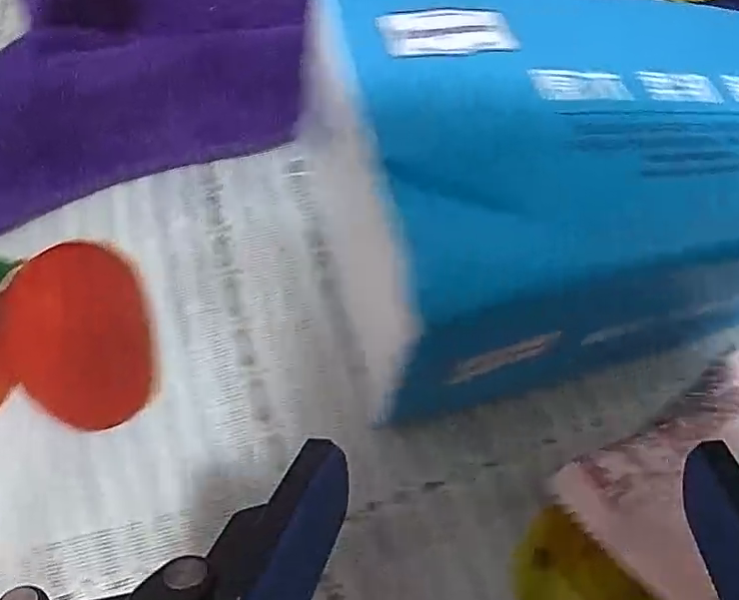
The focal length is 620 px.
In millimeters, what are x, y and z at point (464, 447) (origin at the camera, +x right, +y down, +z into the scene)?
(22, 35, 143)

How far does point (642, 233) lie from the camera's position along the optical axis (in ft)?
0.348

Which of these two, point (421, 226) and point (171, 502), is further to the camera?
point (171, 502)

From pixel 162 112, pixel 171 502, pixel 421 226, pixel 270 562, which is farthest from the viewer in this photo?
pixel 162 112

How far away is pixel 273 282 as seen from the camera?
156mm

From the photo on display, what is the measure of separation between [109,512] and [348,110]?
101 millimetres

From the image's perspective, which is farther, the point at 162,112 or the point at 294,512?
the point at 162,112

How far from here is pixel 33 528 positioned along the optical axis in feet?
0.400

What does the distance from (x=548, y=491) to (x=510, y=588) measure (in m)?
0.026

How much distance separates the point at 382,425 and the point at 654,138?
8.9 cm

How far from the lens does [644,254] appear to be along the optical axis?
0.105 m

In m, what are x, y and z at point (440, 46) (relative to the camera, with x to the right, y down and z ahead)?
(0.013, -0.052, 0.118)

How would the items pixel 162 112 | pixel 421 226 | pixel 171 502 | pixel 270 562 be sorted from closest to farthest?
1. pixel 270 562
2. pixel 421 226
3. pixel 171 502
4. pixel 162 112

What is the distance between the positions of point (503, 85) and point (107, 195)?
11.2cm

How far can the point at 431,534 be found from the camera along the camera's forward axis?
0.436 feet

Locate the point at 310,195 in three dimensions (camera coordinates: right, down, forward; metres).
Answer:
(-0.017, -0.029, 0.168)

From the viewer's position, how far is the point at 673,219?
0.355 feet

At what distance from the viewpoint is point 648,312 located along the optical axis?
12.5 cm

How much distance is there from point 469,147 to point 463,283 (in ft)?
0.088

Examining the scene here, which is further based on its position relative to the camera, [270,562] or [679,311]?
[679,311]

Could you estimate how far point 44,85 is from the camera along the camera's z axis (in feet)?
0.434

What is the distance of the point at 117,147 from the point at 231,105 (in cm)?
3.3

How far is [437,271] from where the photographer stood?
0.099m
